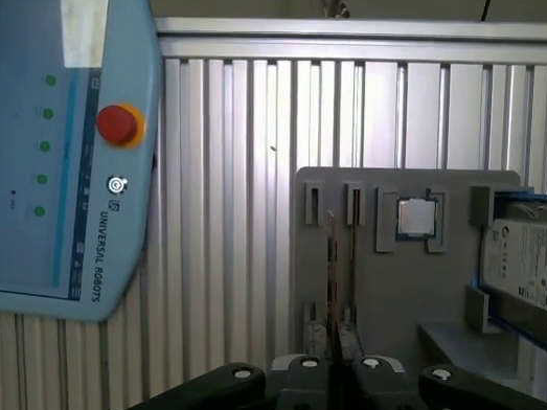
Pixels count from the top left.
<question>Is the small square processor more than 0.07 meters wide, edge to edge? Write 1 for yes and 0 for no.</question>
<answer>0</answer>
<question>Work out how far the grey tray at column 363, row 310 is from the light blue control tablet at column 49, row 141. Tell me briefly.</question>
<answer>About 0.31 meters.</answer>
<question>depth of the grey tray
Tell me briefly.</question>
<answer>0.38 meters.</answer>
